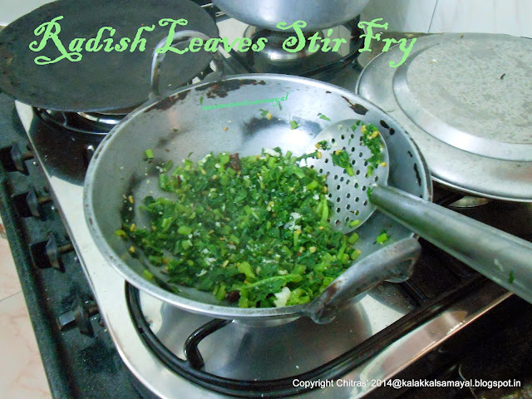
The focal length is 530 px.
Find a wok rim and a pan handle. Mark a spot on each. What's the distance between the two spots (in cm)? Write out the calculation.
Wok rim: pixel (170, 295), depth ≈ 38.3 cm
Pan handle: pixel (365, 278), depth ≈ 35.8 cm
Gap across the image ≈ 13.6 cm
Depth gap = 38.3 - 35.8 = 2.5 cm
Distance = sqrt(gap across the image^2 + depth gap^2) = sqrt(13.6^2 + 2.5^2) = 13.8 cm
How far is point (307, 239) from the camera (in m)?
0.50
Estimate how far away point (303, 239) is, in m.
0.50
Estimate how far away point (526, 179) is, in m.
0.50
